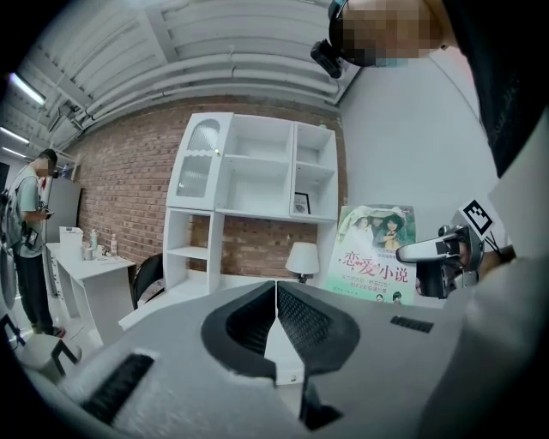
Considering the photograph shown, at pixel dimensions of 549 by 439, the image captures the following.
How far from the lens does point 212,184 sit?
63.3 centimetres

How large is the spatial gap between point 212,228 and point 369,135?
1311 millimetres

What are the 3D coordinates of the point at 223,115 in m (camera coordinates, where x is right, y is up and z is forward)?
(-0.322, 0.658, 0.663)

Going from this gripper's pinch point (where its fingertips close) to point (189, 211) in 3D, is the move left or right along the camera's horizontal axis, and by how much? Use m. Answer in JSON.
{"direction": "left", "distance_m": 0.460}

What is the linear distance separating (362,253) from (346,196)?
3.474ft

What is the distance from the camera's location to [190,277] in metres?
0.804

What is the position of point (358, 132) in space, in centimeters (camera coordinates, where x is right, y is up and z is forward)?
(75.6, 77.8, 91.8)

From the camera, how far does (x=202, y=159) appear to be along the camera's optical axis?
64.1 cm

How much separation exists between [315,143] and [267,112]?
2.035 feet

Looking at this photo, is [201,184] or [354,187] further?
[354,187]

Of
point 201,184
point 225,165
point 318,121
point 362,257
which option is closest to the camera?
point 362,257

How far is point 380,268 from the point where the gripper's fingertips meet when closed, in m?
0.175

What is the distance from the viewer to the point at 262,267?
37.59 inches

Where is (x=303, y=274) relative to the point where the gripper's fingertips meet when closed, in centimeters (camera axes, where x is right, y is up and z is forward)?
(18.2, -31.5, 68.7)

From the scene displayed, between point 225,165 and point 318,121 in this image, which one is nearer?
point 225,165

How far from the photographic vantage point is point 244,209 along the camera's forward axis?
0.901 metres

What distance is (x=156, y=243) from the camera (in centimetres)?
85.4

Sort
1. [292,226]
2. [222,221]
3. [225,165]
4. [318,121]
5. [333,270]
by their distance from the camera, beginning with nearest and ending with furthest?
[333,270] < [225,165] < [222,221] < [292,226] < [318,121]

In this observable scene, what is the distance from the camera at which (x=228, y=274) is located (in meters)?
0.887

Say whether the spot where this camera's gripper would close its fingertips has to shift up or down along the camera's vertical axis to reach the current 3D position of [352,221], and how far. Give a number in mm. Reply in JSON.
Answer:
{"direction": "up", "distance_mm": 47}

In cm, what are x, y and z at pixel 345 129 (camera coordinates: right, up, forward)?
(74.6, 94.3, 109.9)

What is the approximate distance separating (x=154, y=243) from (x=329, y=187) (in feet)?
4.682

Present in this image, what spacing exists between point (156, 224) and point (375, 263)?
1.341 m

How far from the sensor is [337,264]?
214 mm

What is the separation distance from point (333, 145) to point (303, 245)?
0.688 metres

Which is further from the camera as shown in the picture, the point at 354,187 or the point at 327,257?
the point at 354,187

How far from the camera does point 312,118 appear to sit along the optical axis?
1.117m
